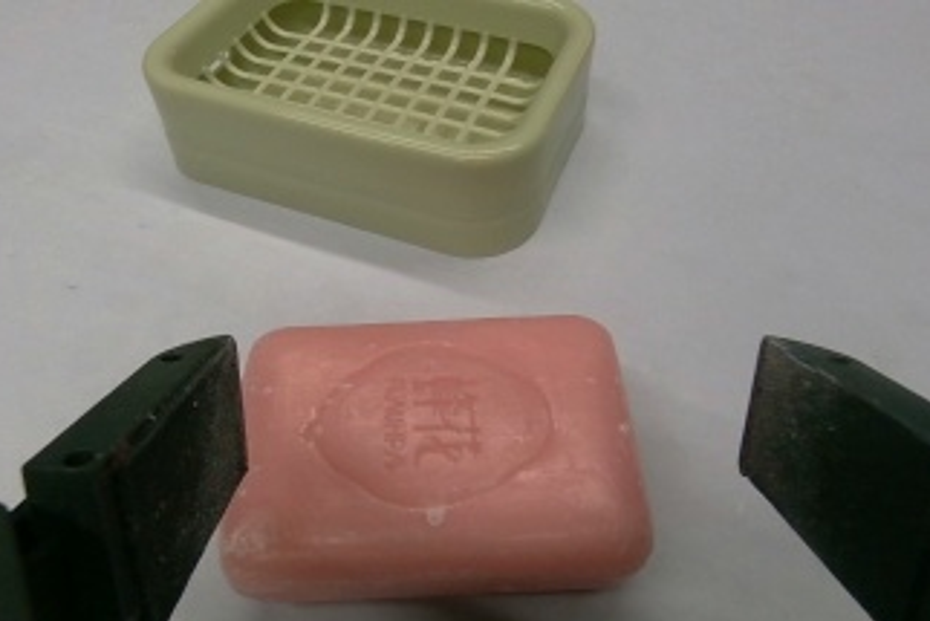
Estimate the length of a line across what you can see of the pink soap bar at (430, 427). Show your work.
True size ≈ 5.2 cm
Edge pixels: (426, 325), (438, 593)
Apparent size = sqrt((438 - 426)^2 + (593 - 325)^2) = 268 px
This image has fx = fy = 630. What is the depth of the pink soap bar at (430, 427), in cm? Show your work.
Distance = focal length * true size / apparent size = 630 * 5.2 / 268 = 12.2 cm
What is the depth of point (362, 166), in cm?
16.5
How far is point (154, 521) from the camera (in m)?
0.069
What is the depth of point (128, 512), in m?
0.064
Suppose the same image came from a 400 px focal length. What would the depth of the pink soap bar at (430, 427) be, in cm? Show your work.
Distance = focal length * true size / apparent size = 400 * 5.2 / 268 = 7.8 cm
